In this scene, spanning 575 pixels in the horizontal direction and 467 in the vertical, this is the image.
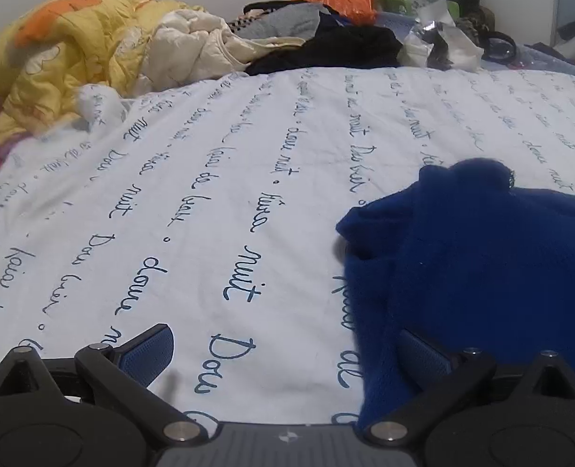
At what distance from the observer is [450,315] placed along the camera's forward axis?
0.465 ft

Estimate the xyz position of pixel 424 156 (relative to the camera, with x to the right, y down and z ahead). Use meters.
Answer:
(0.122, -0.069, 0.294)

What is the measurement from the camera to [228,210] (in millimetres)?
259

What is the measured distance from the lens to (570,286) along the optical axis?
14.6cm

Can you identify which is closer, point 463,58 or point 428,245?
point 428,245

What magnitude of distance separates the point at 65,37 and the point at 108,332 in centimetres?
65.7

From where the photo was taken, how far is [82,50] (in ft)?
1.834

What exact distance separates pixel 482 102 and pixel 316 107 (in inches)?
8.98

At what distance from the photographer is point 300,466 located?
0.154 ft

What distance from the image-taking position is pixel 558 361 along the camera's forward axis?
0.069 metres

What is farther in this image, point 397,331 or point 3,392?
point 397,331

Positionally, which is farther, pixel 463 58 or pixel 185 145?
pixel 463 58

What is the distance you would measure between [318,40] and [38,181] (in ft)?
1.749

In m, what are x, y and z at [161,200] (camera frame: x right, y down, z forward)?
(-0.105, -0.028, 0.282)

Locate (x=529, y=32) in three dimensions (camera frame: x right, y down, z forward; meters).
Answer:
(1.698, -1.436, 1.743)

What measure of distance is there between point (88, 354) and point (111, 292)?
0.139 meters

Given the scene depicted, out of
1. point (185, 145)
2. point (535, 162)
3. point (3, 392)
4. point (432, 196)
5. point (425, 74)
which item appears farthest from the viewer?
point (425, 74)

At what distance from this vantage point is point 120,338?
7.03 inches

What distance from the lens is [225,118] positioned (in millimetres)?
409

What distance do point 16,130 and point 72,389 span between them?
2.269ft

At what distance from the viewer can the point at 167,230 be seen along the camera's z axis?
25.0 centimetres

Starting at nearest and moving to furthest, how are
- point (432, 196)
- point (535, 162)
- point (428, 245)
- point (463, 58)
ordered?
1. point (428, 245)
2. point (432, 196)
3. point (535, 162)
4. point (463, 58)

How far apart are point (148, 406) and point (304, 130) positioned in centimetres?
32.9
